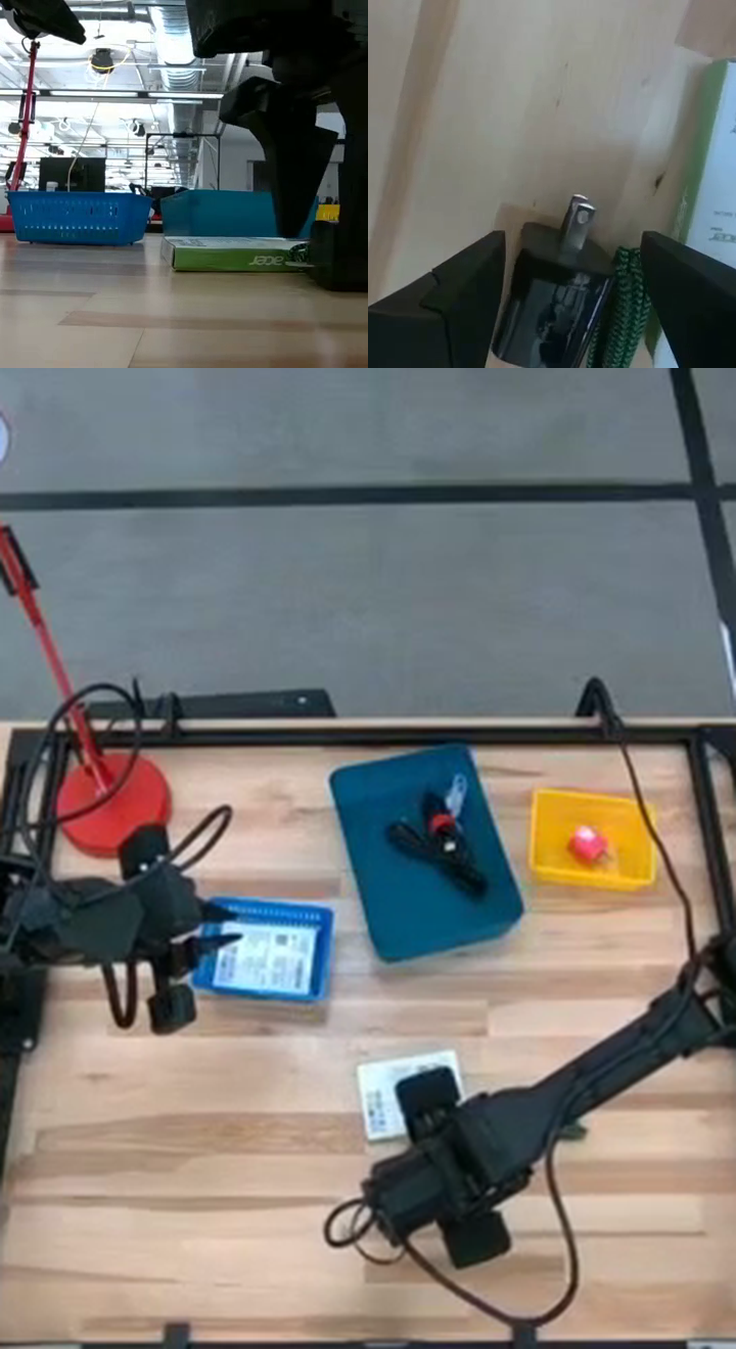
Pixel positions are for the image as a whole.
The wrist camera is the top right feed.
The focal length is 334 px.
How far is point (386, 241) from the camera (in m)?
0.127
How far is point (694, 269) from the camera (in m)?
0.077
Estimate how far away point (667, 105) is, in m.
0.124
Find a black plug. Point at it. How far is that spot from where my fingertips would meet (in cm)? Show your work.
Where the fingertips would meet: at (575, 242), depth: about 10.9 cm
Black plug: at (555, 291), depth: about 10.1 cm
Forward = object depth - fingertip depth = 10.1 - 10.9 = -0.8 cm
Right of the fingertips: about -0.7 cm
Down from the fingertips: about 1.4 cm
Distance = sqrt(forward^2 + right^2 + down^2) = sqrt((-0.8)^2 + (-0.7)^2 + 1.4^2) = 1.8 cm
